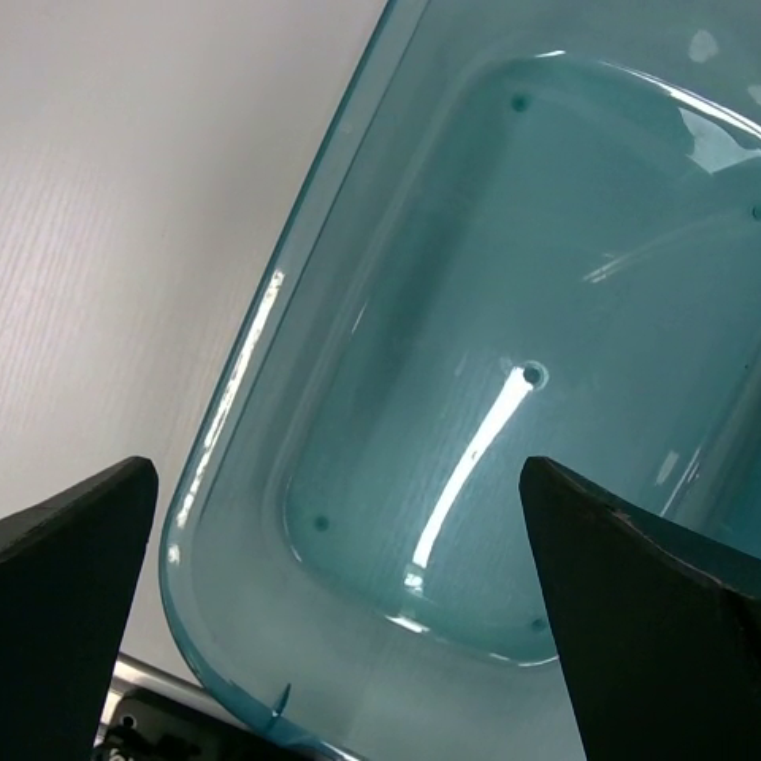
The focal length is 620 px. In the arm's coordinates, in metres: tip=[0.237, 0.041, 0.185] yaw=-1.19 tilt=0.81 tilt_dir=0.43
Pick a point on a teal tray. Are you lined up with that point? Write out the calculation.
Teal tray: pixel (257, 363)
Going straight down, the gripper lands at: (357, 401)
Offset right in the picture ≈ -0.038 m
Offset up in the picture ≈ 0.022 m
Picture right, in the arm's axes = (cos(yaw), sin(yaw)) = (cos(-1.19), sin(-1.19)) = (0.372, -0.928)
Picture up, in the arm's axes = (-sin(yaw), cos(yaw)) = (0.928, 0.372)
Move = offset right × picture right + offset up × picture up = -0.038 × (0.372, -0.928) + 0.022 × (0.928, 0.372) = (0.006, 0.043) m
Target = tip + move = (0.237, 0.041) + (0.006, 0.043) = (0.243, 0.084) m
Distance to move = √(0.006² + 0.043²) = 0.043 m
Lined up (within 0.02 m)? 0.043 ≥ 0.02, so no
